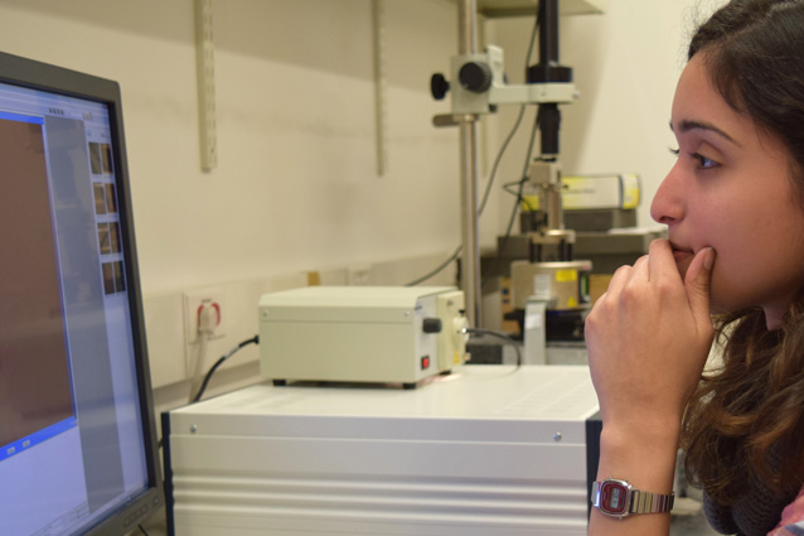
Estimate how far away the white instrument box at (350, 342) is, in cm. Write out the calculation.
Edge pixels: (259, 335), (467, 335)
Real span ≈ 27.0 cm
Apparent span = 467 − 259 = 208 px
Focal length ≈ 1050 px
Distance from the camera = focal length × real span / apparent span = 1050 × 27.0 / 208 = 136.3 cm
